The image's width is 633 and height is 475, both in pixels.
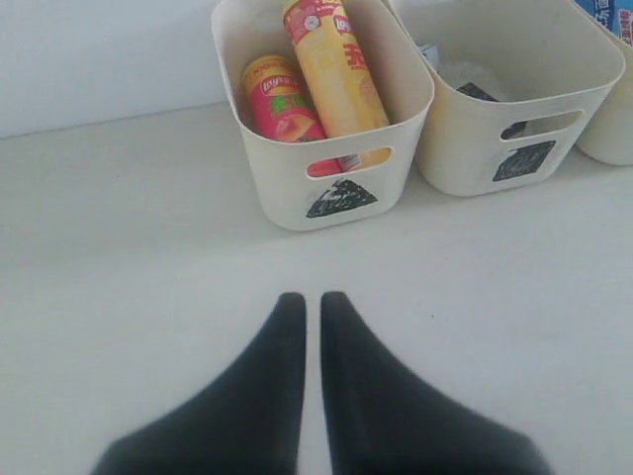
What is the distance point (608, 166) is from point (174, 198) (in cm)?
48.7

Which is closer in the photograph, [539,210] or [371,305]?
[371,305]

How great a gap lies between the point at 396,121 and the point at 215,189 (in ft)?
0.699

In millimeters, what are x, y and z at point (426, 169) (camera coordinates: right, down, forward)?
(121, -49, 526)

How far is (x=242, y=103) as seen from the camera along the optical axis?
1.885 ft

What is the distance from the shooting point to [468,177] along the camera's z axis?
19.47 inches

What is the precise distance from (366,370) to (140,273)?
1.456 ft

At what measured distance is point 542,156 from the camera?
1.606 feet

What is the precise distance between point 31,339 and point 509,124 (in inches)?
18.42

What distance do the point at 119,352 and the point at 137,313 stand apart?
0.039 m

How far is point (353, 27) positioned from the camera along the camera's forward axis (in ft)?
1.813

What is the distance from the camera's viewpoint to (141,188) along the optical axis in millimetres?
553

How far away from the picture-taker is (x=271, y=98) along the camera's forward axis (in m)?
0.537

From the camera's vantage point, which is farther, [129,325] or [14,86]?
[14,86]

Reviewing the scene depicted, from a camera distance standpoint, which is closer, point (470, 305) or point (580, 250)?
point (470, 305)

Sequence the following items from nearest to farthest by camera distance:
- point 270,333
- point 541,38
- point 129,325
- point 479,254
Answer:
1. point 270,333
2. point 129,325
3. point 479,254
4. point 541,38

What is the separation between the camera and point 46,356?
0.434 meters

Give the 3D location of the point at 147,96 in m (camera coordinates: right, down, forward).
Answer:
(-0.206, -0.147, 0.607)

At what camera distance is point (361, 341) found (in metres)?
0.090

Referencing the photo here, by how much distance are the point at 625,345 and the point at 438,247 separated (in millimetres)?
177

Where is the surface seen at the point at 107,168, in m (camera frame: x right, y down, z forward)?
(-0.243, -0.055, 0.574)

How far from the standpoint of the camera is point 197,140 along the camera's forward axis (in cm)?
60.0

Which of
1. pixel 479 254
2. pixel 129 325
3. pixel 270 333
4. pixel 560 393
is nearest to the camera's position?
pixel 270 333
